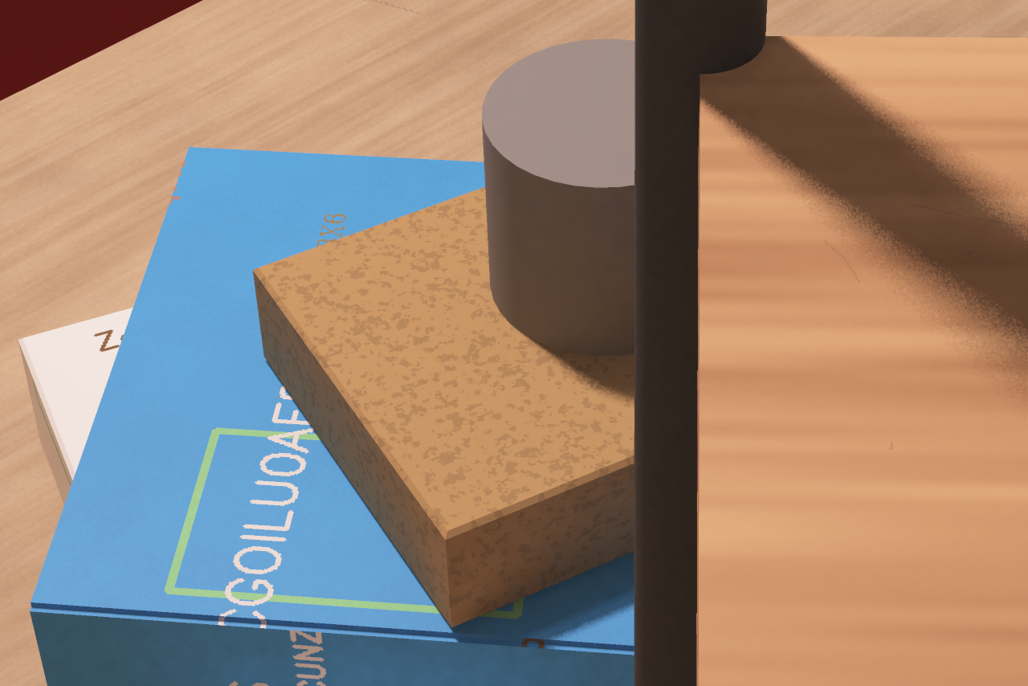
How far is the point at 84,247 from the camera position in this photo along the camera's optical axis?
0.542 m

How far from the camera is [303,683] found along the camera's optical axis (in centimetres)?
40.3

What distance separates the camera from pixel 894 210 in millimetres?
221

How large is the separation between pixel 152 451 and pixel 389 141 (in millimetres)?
160

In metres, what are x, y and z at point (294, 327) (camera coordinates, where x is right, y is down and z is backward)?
(-0.036, -0.003, -0.414)

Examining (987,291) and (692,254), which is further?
(692,254)

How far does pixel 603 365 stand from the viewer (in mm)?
404

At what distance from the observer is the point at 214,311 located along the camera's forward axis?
1.473ft

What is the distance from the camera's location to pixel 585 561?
1.305 feet

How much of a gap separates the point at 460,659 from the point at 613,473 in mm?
38

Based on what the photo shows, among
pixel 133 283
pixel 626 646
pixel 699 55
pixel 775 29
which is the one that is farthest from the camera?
pixel 775 29

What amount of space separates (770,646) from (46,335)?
0.316 metres

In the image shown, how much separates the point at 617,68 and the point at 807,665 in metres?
0.232

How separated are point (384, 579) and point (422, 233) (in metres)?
0.063

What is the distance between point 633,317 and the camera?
0.401m

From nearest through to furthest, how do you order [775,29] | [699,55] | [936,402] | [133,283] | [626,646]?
[936,402] → [699,55] → [626,646] → [133,283] → [775,29]

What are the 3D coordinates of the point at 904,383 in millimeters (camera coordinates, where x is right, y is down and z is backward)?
(31, 3, -205)

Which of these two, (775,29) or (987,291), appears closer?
(987,291)

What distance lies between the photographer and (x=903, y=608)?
7.36 inches

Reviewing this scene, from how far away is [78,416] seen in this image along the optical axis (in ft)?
1.523

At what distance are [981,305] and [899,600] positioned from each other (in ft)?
0.112

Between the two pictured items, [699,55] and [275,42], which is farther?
[275,42]

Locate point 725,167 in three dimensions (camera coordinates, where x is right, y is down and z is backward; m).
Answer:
(0.019, -0.016, -0.226)
